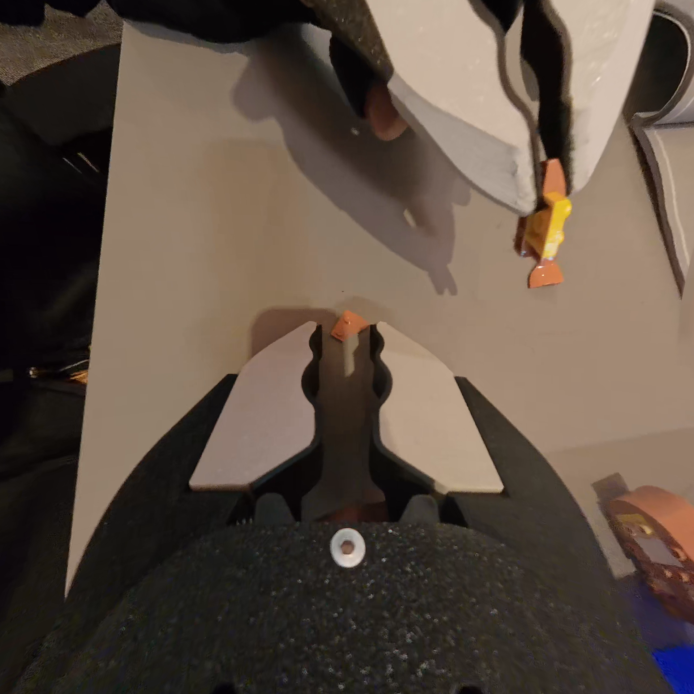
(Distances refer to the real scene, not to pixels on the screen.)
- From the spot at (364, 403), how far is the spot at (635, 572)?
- That's roughly 5.9 inches.
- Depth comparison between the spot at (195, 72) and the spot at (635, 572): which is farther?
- The spot at (195, 72), I'd say.
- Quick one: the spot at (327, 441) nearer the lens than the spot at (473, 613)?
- nope
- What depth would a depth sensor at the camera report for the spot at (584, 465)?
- I'd say 5.7 inches.
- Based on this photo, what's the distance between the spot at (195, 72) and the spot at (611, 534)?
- Close to 13.7 inches.
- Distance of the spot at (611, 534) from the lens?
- 5.5 inches or so.
